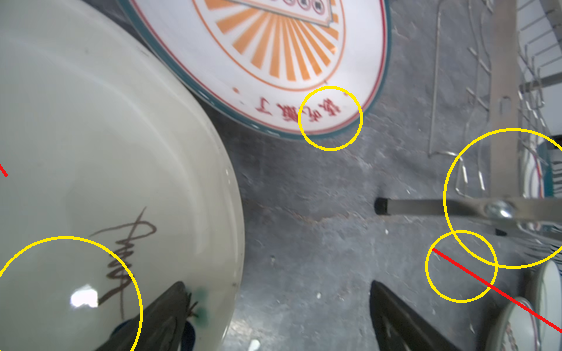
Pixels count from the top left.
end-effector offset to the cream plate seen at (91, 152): Left 8.1 cm, up 5.9 cm, forward 2.1 cm
